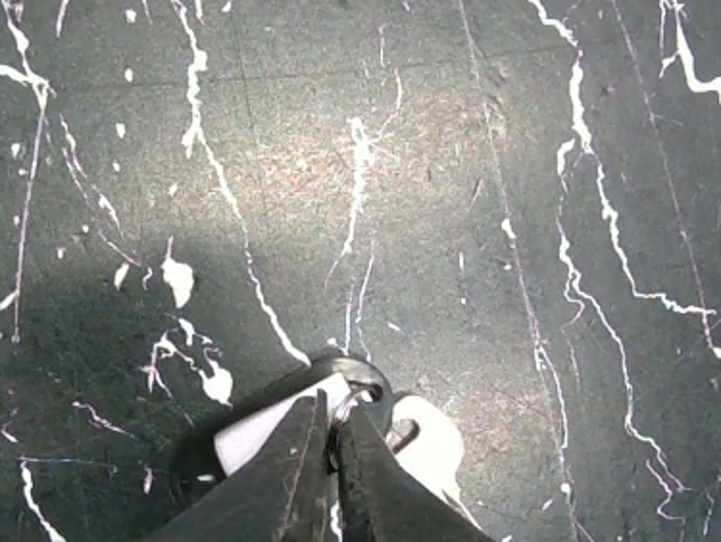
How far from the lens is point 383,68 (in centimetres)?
15.7

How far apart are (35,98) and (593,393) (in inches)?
5.11

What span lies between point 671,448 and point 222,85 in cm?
12.7

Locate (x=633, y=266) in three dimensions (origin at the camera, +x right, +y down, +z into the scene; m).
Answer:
(0.060, -0.001, 0.169)

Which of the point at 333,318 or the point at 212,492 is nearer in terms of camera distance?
the point at 212,492

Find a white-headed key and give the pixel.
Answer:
[252, 433]

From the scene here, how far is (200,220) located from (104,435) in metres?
0.046

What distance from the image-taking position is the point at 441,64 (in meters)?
0.159

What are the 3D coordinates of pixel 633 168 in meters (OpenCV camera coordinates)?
(0.060, -0.022, 0.169)

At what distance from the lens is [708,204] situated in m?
0.173

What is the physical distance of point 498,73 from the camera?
16.2 cm

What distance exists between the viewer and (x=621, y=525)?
0.554 ft

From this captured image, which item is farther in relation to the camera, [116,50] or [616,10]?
[616,10]

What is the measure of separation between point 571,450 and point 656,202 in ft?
0.191

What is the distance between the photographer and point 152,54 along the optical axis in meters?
0.147

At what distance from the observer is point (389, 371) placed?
157 millimetres

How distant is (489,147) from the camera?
0.162 m

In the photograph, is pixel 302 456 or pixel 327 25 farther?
pixel 327 25
